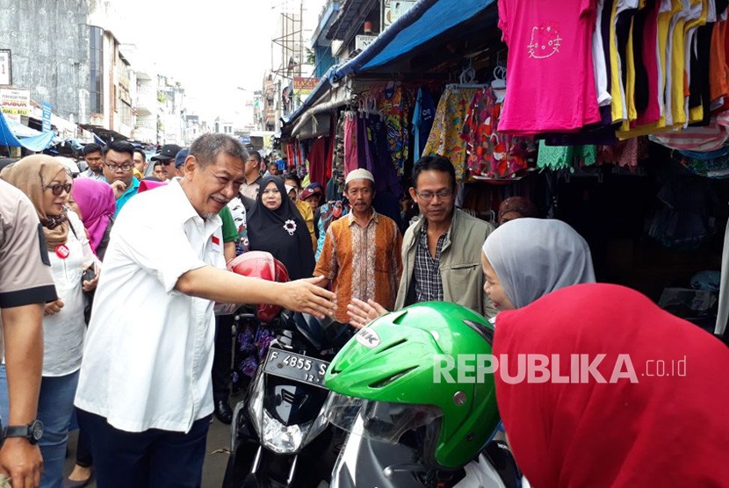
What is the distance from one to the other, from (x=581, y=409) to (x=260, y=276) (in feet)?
7.81

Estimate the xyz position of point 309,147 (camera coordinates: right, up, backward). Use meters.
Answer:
(-1.11, 1.94, -11.02)

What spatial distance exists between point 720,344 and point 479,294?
2.02 metres

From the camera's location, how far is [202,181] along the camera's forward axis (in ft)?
7.91

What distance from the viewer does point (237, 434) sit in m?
3.05

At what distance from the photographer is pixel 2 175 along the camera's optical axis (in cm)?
274

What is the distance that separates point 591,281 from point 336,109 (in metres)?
5.14

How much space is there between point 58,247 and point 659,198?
409cm

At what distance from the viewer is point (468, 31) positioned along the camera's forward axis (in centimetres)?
418

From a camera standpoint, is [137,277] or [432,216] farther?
[432,216]

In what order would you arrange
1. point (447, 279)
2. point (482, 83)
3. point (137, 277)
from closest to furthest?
point (137, 277)
point (447, 279)
point (482, 83)

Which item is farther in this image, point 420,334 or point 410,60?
point 410,60

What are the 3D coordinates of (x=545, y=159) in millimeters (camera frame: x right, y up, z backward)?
(1187, 555, -3578)

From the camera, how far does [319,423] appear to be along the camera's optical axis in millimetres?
2672

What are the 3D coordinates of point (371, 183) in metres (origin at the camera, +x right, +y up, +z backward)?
(0.06, 0.52, -4.68)

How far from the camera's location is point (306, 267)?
5445mm

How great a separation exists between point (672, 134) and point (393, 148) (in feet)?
10.0

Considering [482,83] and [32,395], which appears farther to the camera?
[482,83]

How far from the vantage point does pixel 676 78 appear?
235 centimetres

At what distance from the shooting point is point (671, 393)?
3.42 feet

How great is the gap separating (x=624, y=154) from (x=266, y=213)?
3.26 meters

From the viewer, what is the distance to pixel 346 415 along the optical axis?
1.96m

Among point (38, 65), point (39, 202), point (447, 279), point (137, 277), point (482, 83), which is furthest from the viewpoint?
point (38, 65)
